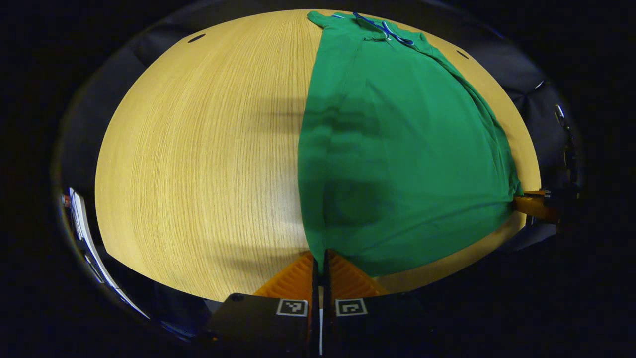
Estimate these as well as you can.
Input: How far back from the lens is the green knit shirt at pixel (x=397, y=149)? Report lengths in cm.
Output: 13.9 cm
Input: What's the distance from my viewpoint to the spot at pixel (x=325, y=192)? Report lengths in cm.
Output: 13.5 cm
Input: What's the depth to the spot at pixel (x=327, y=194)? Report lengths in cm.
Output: 13.5 cm
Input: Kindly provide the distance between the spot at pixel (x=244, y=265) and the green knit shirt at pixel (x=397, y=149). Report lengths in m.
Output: 0.197 m
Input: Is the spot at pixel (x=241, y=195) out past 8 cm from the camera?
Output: yes
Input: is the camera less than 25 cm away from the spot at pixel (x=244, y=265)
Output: yes
